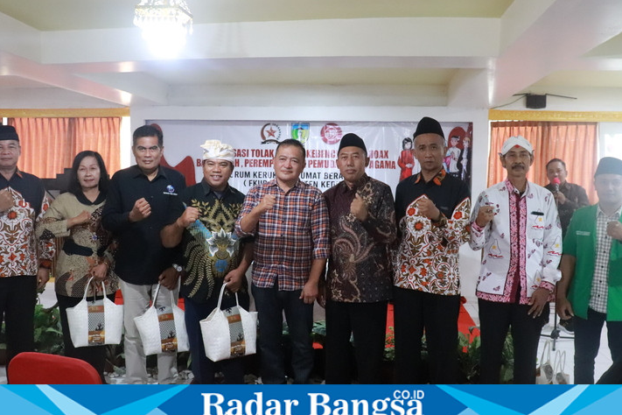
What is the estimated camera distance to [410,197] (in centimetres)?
228

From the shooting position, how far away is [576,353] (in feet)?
7.58

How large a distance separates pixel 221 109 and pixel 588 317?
440cm

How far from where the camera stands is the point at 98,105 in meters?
6.04

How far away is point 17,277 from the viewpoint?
2.44m

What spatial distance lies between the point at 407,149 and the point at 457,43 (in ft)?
7.72

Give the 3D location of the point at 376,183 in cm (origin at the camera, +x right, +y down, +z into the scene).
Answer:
(31, -11, 229)

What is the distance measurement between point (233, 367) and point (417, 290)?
38.1 inches

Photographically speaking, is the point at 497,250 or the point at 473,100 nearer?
the point at 497,250

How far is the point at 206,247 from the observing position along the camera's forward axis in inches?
90.7

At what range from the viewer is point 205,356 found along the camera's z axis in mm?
2406

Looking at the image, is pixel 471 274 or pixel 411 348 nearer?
pixel 411 348

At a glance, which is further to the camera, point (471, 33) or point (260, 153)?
point (260, 153)

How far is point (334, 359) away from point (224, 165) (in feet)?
3.54

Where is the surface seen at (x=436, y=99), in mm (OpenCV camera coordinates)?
(1440, -1244, 5549)

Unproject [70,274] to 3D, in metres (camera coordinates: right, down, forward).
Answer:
(-1.18, 0.33, 2.40)

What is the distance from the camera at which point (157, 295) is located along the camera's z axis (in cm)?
241

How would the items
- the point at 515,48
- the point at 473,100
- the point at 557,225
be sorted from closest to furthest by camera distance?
the point at 557,225
the point at 515,48
the point at 473,100

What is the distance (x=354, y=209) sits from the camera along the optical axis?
2104 millimetres

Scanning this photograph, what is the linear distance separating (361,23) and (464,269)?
320 cm

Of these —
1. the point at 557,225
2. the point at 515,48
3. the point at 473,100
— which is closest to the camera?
the point at 557,225

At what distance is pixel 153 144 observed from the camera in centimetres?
239

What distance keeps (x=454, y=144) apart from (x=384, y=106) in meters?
0.89
